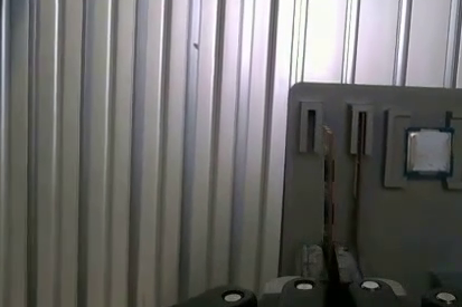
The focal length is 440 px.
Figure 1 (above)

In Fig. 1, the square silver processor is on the right.
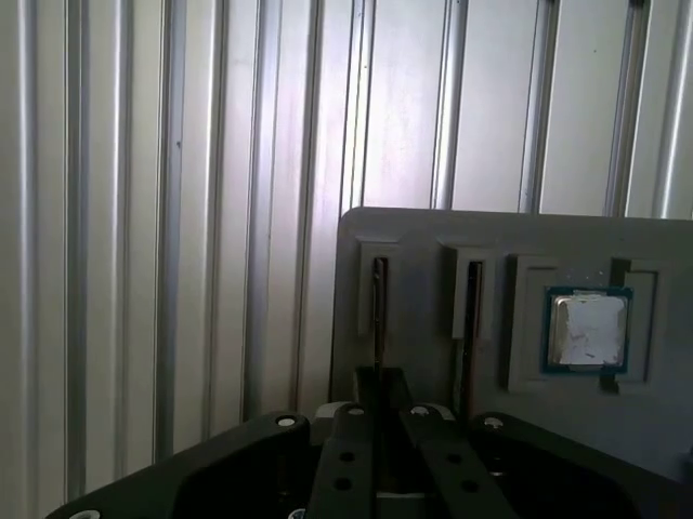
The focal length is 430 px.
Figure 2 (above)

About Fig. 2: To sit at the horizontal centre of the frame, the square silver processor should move left.
